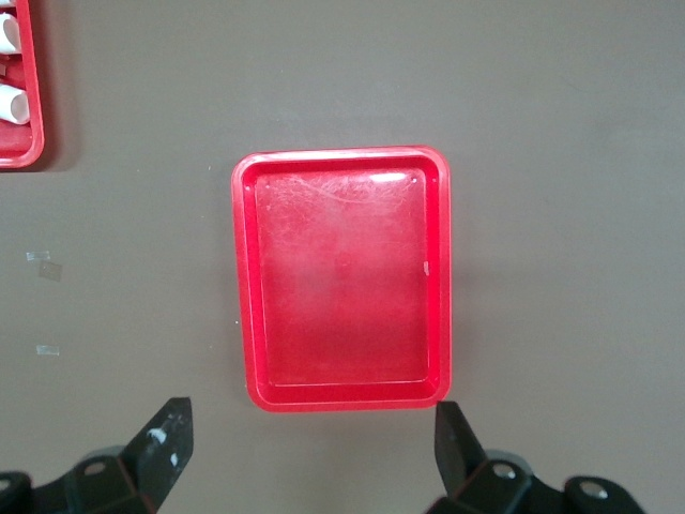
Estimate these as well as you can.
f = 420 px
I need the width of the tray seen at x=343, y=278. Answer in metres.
0.267

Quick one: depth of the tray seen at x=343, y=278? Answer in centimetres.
54.5

